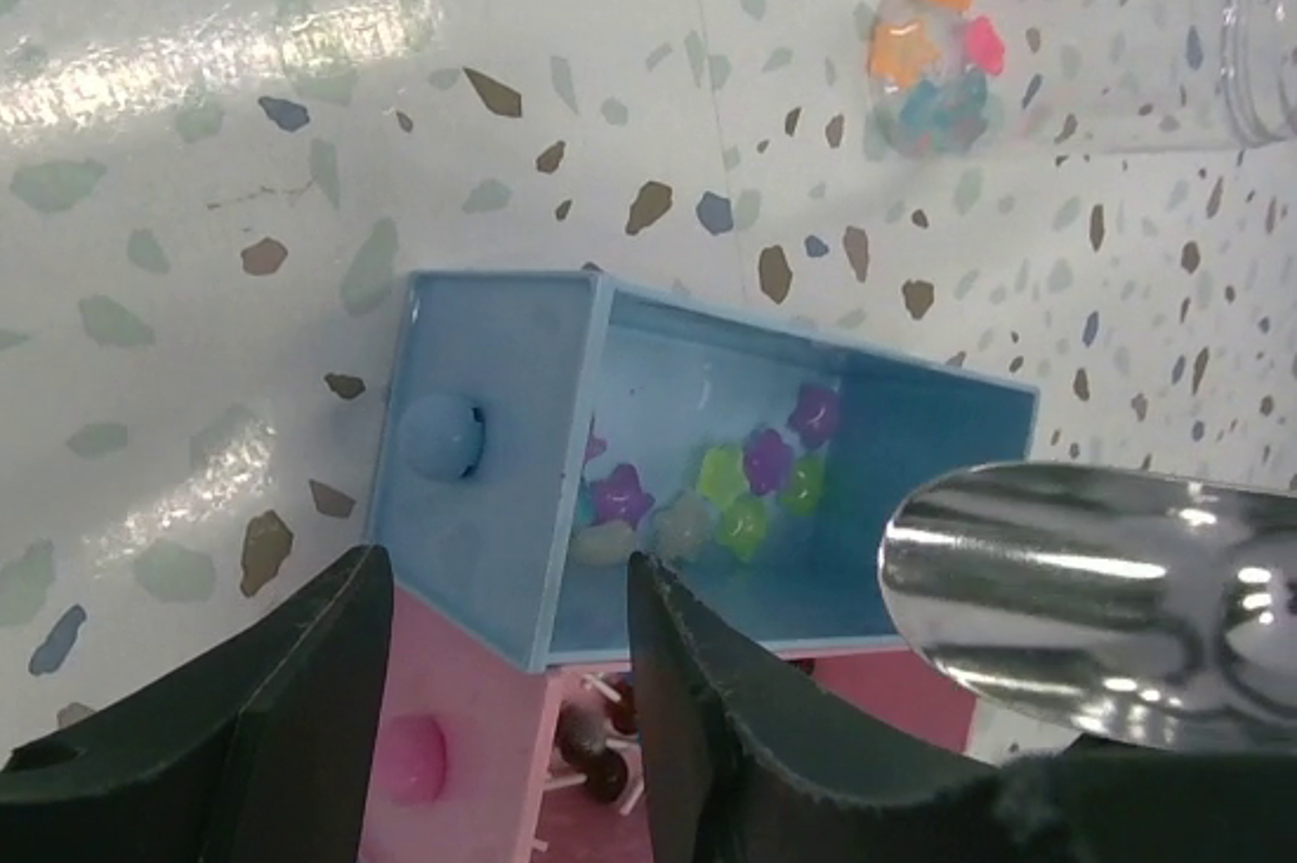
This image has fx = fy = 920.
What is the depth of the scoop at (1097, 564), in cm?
20.9
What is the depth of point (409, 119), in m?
0.22
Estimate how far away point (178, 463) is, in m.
0.20
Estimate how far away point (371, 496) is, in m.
0.23
